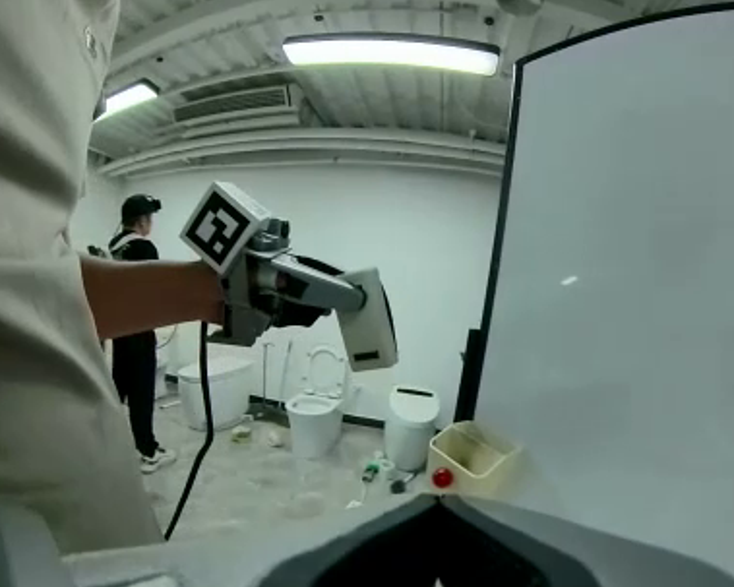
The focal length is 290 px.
### Could you check if the eraser at <372, 316> is closer to the camera than 20 cm?
No.

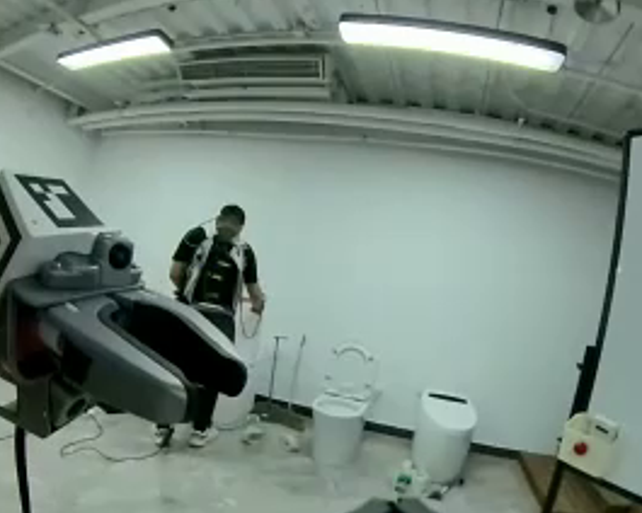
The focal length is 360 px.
### Could you check if the spot at pixel <299, 323> is closer to the camera than 190 cm?
No.

